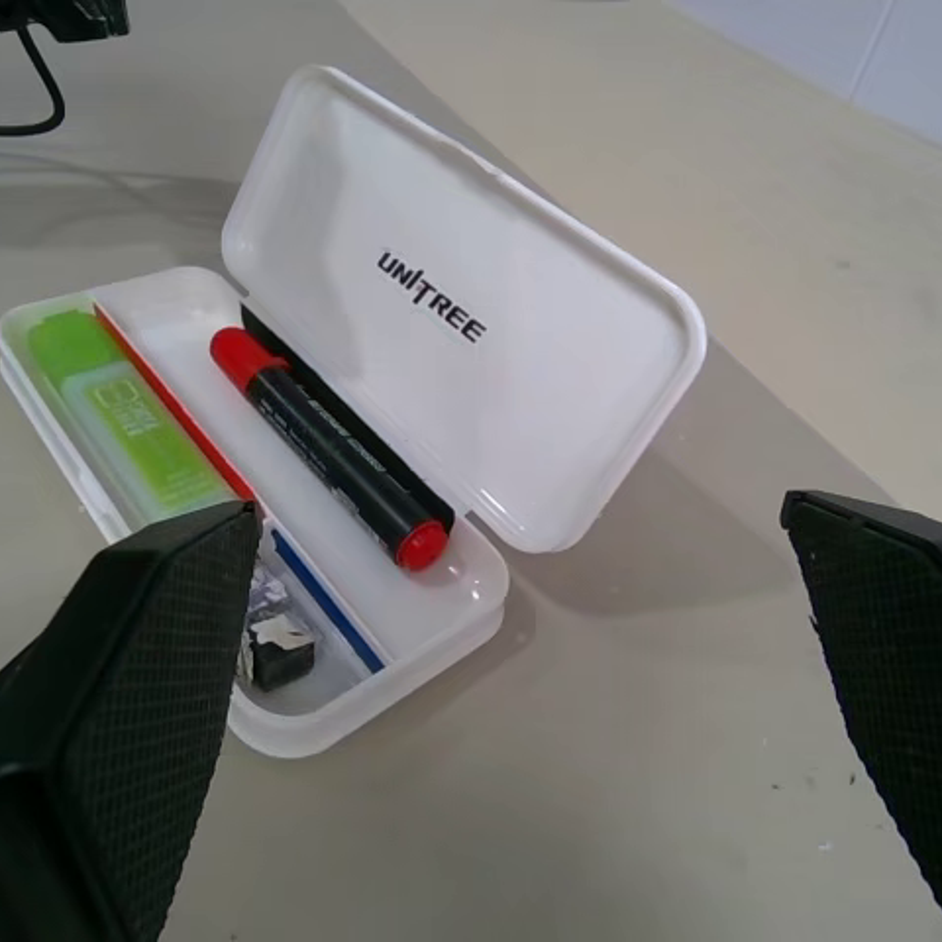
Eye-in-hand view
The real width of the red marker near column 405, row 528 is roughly 17mm.
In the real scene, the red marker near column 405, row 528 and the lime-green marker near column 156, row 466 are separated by 83mm, point to point.
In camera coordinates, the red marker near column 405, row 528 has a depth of 236mm.
